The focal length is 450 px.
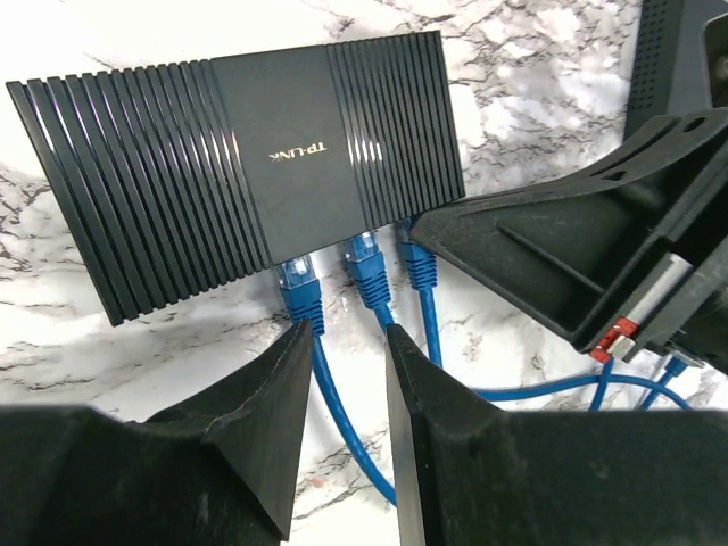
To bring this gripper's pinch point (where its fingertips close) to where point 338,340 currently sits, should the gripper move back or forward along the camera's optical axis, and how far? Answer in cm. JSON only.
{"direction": "forward", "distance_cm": 4.7}

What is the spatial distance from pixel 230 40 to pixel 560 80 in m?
0.19

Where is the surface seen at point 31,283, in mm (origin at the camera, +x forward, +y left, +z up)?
(134, 102, -2)

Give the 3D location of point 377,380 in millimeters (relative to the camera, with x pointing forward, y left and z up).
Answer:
(211, -5, -48)

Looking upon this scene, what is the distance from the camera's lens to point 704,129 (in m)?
0.16

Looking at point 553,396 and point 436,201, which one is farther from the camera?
point 553,396

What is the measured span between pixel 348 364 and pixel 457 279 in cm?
7.3

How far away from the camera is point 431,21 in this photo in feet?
0.65

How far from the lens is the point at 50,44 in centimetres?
12.8

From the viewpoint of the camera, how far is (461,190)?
0.603 ft

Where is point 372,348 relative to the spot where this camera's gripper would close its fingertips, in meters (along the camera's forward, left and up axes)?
(0.058, -0.009, -0.014)

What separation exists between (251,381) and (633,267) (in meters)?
0.15

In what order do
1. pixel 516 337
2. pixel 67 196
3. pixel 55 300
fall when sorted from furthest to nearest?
pixel 516 337 > pixel 55 300 > pixel 67 196

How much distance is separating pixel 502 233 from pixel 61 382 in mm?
168

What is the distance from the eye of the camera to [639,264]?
167mm

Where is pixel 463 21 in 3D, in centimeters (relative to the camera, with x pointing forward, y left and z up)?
(20.6, -4.5, 12.0)

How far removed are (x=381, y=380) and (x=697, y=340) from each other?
0.441ft

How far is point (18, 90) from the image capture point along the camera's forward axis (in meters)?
0.10

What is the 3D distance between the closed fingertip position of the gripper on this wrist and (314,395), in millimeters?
58

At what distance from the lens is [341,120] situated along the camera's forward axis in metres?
0.15

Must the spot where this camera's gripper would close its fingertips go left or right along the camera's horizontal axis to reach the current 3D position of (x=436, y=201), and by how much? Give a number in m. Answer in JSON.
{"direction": "right", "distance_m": 0.034}

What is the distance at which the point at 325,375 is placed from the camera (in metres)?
0.18

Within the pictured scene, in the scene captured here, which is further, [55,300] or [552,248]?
[552,248]

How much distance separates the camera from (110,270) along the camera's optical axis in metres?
0.12

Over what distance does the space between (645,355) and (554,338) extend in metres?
0.13

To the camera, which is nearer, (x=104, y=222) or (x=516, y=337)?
(x=104, y=222)

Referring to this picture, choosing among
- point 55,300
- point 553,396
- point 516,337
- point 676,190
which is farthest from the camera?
point 553,396
